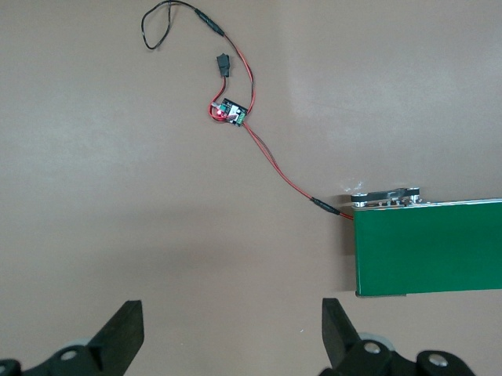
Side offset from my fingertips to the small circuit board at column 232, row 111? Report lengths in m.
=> 0.028 meters to the left
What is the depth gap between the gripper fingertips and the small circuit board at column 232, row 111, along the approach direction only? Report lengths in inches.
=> ~16.0 inches
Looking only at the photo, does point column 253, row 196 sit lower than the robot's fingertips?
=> no
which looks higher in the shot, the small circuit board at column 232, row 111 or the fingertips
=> the small circuit board at column 232, row 111
